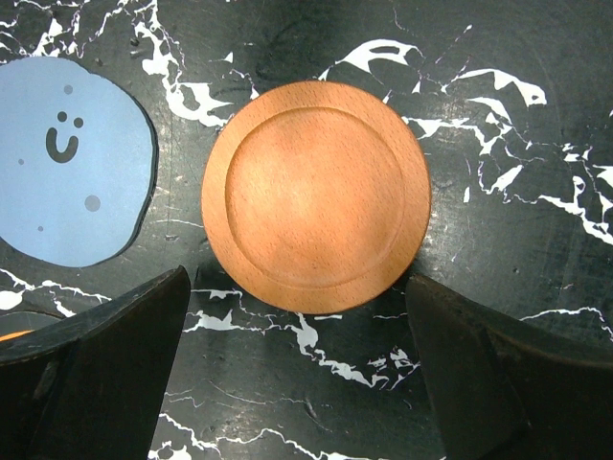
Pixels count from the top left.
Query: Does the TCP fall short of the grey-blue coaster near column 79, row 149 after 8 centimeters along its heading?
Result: No
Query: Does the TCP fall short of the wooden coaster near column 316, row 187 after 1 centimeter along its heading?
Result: Yes
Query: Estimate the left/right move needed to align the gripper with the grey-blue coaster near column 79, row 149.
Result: Left by 9.1 centimeters
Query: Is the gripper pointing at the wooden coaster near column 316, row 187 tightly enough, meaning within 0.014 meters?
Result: No
